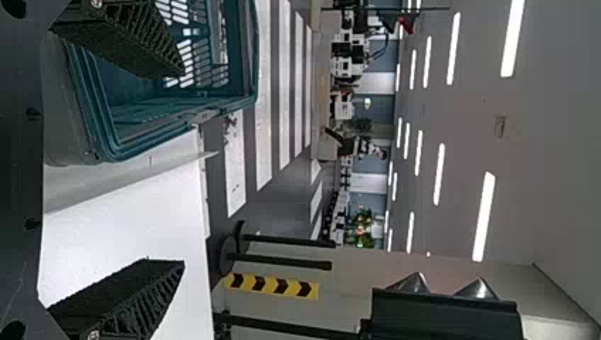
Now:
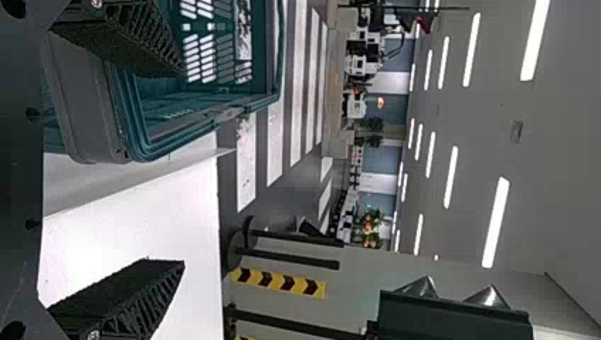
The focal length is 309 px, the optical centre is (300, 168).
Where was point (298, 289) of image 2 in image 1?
[292, 292]
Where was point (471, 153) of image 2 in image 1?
[458, 150]
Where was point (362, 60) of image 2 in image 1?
[347, 61]
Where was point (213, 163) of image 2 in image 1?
[197, 168]
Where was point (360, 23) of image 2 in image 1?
[344, 25]
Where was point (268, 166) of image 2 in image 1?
[257, 170]
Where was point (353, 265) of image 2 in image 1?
[347, 266]
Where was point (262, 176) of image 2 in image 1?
[252, 180]
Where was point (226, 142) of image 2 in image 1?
[213, 147]
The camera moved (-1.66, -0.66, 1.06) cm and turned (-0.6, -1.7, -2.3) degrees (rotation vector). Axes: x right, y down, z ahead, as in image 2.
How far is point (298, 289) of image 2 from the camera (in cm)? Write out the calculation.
Same point in image 1: (292, 292)
Lens distortion: small
Corrected for the turn = (292, 292) rotated by (0.6, 1.7, 2.3) degrees = (296, 288)
Parallax in x = 296 − 298 = -2 px, too small to triangulate
Estimated depth ≈ 244.2 cm
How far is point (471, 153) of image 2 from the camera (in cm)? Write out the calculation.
Same point in image 1: (458, 150)
Lens distortion: small
Corrected for the turn = (458, 150) rotated by (0.6, 1.7, 2.3) degrees = (471, 153)
Parallax in x = 471 − 471 = 0 px, too small to triangulate
Estimated depth ≈ 507.4 cm
